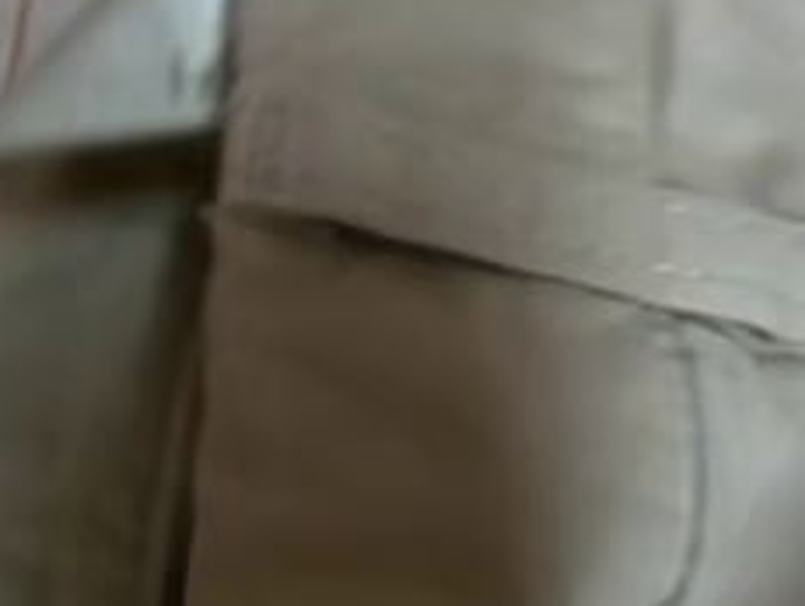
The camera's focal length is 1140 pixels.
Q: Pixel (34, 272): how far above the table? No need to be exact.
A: 0 cm
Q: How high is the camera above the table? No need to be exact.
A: 16 cm
